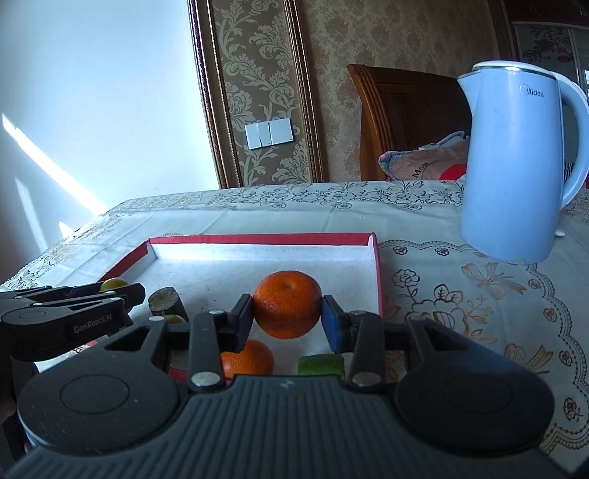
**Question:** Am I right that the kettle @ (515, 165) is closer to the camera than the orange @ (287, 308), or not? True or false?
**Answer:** False.

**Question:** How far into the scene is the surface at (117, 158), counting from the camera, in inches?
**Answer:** 32.3 inches.

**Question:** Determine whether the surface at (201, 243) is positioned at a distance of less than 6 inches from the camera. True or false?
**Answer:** False.

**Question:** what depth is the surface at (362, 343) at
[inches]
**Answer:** 2.9 inches.

